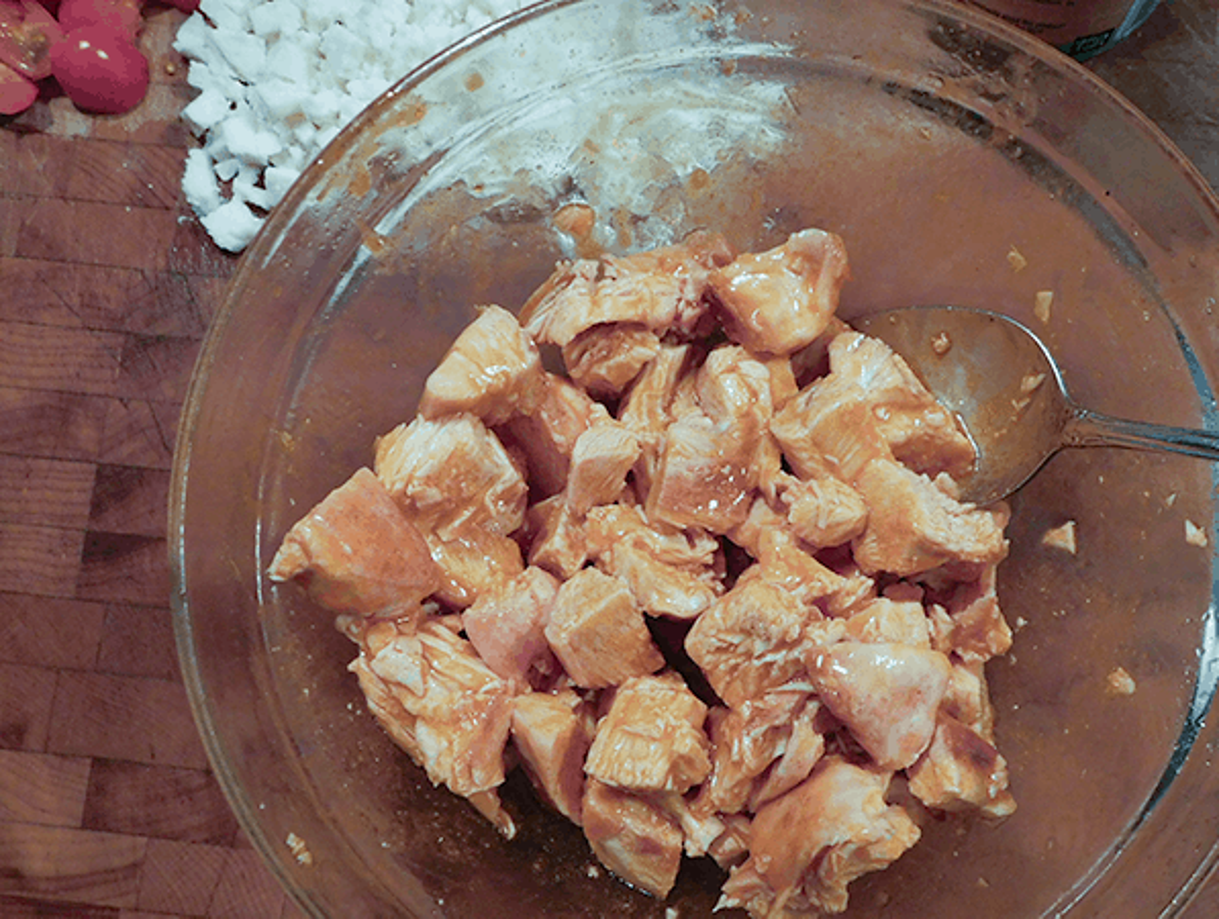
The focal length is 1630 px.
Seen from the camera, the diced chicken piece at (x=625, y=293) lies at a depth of 33.3 cm.
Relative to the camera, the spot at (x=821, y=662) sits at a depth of 31.4 cm.
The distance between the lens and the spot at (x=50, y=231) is 39.9 cm.
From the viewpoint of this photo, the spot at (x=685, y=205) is 36.2 cm away.
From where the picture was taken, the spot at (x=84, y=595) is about 39.1 cm away.
